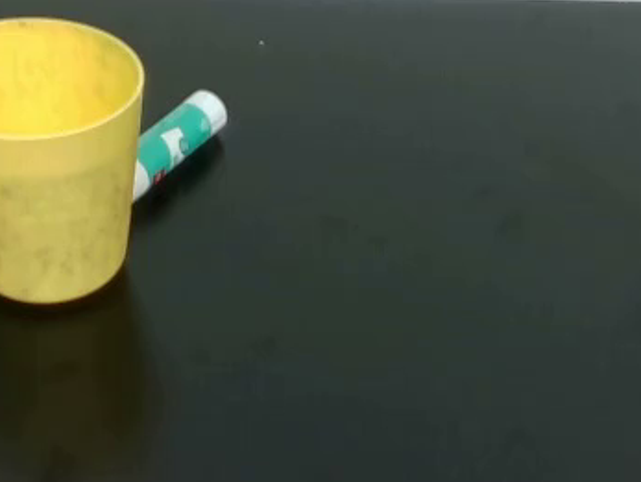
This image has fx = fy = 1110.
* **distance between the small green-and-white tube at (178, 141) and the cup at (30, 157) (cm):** 12.0
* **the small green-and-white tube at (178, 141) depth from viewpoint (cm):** 46.9
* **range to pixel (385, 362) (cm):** 39.8
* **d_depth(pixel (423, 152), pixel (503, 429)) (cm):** 12.6
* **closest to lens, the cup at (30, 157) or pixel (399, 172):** cup at (30, 157)
